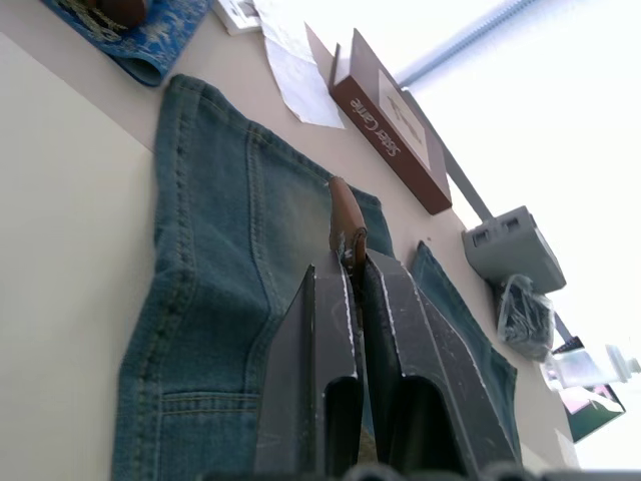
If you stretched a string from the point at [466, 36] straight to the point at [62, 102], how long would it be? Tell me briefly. Straight line: 27.4 inches.
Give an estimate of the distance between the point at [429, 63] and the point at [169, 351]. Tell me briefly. About 28.4 inches.
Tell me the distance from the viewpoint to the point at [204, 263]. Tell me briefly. 8.5 inches, roughly.
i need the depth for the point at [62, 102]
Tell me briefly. 8.5 inches from the camera.
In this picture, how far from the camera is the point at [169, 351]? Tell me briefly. The depth is 7.4 inches.
